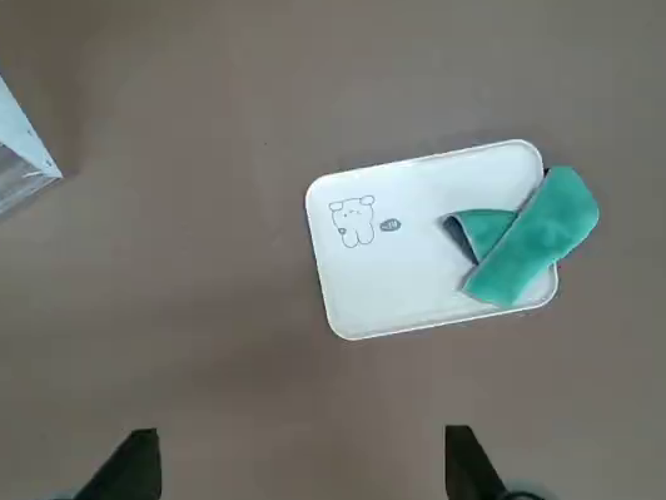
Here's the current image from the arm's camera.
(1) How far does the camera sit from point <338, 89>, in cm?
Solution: 62.5 cm
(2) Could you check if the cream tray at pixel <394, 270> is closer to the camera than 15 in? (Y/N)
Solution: N
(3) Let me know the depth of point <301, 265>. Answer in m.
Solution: 0.648 m
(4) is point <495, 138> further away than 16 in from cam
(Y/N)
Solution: Y
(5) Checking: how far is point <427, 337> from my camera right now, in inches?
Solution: 25.8 in
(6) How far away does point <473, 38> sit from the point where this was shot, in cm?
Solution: 61.6 cm
